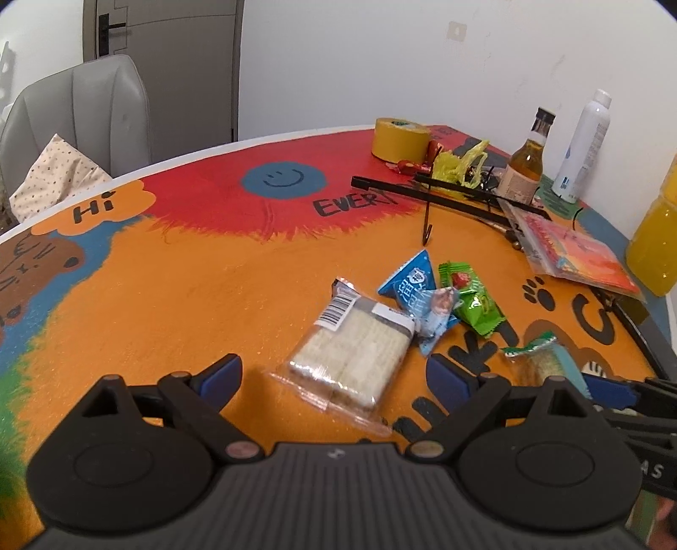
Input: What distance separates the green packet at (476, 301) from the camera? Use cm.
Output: 20.1 centimetres
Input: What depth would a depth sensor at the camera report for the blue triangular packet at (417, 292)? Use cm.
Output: 19.2 centimetres
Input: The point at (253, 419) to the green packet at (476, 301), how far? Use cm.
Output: 15.9 centimetres
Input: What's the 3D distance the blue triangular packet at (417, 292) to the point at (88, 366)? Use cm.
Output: 21.6 centimetres
